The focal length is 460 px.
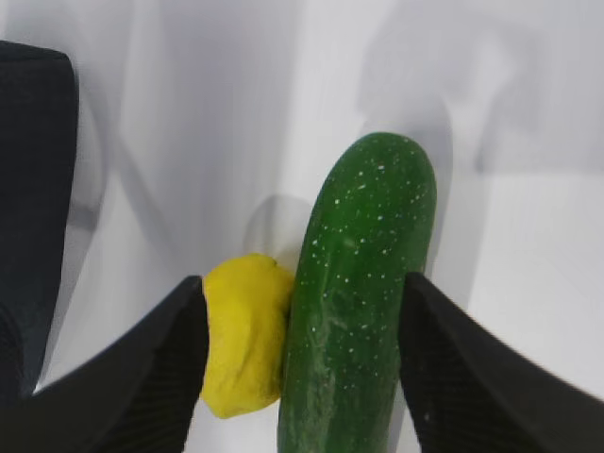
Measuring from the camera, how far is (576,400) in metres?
0.067

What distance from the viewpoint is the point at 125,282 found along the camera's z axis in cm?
26.7

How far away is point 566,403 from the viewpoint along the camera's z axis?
0.066m

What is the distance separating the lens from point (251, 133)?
0.216 metres

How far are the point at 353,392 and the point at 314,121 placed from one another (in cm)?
10.9

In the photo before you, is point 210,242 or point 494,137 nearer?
point 494,137

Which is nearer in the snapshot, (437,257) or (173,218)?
(437,257)

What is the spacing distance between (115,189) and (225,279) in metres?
0.120

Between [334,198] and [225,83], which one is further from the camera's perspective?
[225,83]

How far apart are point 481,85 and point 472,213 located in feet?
0.147

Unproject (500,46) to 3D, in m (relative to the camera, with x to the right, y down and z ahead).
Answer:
(0.066, -0.055, 0.157)

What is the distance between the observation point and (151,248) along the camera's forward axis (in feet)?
0.829

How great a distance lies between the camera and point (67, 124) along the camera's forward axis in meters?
0.266

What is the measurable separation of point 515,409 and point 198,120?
0.202 m

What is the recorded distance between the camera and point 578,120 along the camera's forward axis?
14.7cm

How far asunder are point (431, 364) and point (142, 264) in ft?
0.657

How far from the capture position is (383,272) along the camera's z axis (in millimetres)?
144

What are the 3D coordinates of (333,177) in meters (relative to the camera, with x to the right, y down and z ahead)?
(0.010, -0.011, 0.158)

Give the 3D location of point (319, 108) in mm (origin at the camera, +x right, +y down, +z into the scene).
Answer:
(7, -43, 197)

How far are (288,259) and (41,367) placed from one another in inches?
8.93

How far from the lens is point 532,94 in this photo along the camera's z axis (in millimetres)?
154
